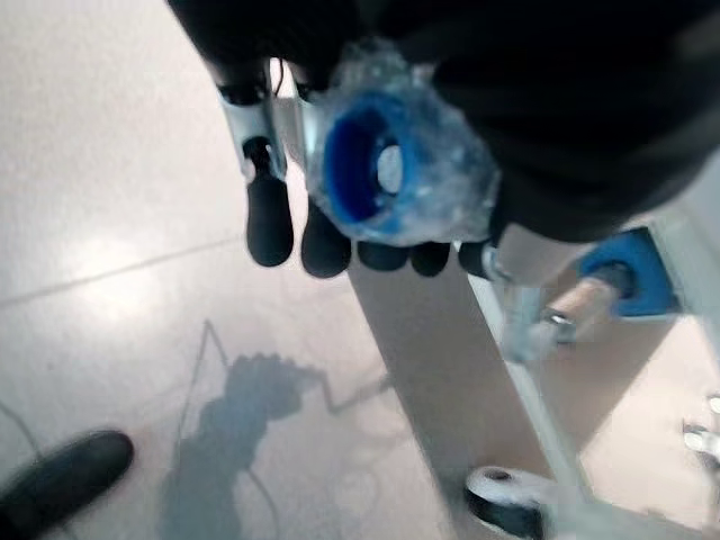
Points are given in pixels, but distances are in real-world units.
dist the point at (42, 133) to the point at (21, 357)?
about 301mm

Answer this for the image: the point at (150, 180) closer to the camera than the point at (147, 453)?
no

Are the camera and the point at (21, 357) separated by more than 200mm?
yes

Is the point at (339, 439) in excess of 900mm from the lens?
no

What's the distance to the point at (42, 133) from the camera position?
about 472mm

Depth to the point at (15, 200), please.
about 441mm

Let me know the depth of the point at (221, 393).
about 491mm

